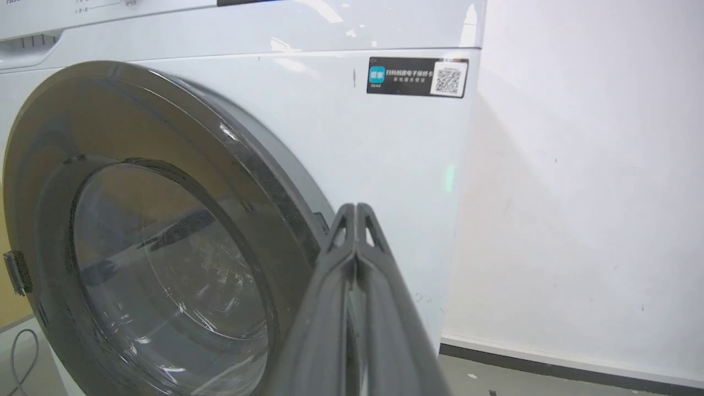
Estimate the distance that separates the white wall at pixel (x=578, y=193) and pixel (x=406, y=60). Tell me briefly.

The distance from the white wall at pixel (x=578, y=193) to pixel (x=406, y=60) is 0.682 meters.

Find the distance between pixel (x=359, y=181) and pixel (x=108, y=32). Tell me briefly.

As the crow flies, pixel (x=359, y=181) to pixel (x=108, y=32) is 0.274 meters.

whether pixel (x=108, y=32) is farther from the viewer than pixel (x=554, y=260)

No

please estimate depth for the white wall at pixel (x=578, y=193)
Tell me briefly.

The camera sees the white wall at pixel (x=578, y=193) at a depth of 0.626 meters.

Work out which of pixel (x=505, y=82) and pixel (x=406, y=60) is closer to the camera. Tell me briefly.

Of pixel (x=406, y=60) and pixel (x=505, y=82), the one nearer the lens is pixel (x=406, y=60).

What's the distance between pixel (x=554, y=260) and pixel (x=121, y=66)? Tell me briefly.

The Euclidean distance from pixel (x=554, y=260) to pixel (x=121, y=66) measures 0.883 meters.

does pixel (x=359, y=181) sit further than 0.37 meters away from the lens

No

